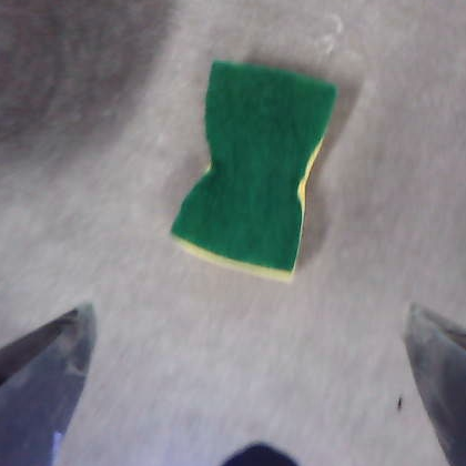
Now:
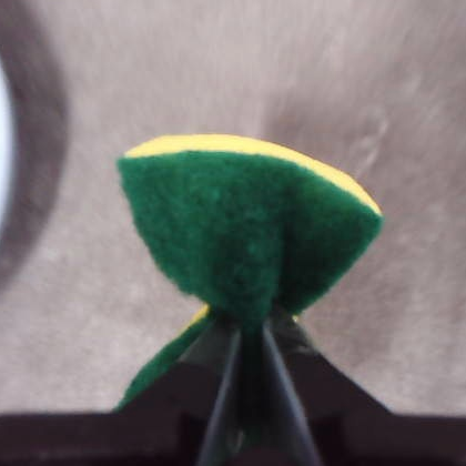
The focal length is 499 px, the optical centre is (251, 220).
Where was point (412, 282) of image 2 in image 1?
[351, 138]
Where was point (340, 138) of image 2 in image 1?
[309, 38]
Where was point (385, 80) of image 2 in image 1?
out of view
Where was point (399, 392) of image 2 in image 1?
[336, 212]
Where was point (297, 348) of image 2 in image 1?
on the gripper
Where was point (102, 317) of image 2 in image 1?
[138, 156]
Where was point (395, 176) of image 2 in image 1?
[345, 66]
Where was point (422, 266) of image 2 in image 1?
[359, 128]
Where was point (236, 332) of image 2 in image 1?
on the gripper
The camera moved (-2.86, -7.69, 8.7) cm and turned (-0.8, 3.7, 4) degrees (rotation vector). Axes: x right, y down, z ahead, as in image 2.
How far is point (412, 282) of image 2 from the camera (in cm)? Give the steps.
Match in image 1: (351, 138)
Lens distortion: small
Without the rotation = (351, 138) rotated by (0.8, -3.7, -4) degrees = (312, 126)
Shift in y = 126 - 282 = -156 px
Pixels from centre = 126 - 220 = -94 px
Depth = (focal length × move down - pixels from centre × move ahead) / shift = (499 × (-7.69) - (-94) × 8.7) / (-156) = (-3837.31 - (-817.8)) / (-156) = -3019.51 / (-156) = 19.4 cm
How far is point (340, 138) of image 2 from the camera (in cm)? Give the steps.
Match in image 1: (309, 38)
Lens distortion: small
Without the rotation = (309, 38) rotated by (0.8, -3.7, -4) degrees = (264, 28)
Shift in y = 28 - 138 = -110 px
Pixels from centre = 28 - 220 = -192 px
Depth = (focal length × move down - pixels from centre × move ahead) / shift = (499 × (-7.69) - (-192) × 8.7) / (-110) = (-3837.31 - (-1670.4)) / (-110) = -2166.91 / (-110) = 19.7 cm
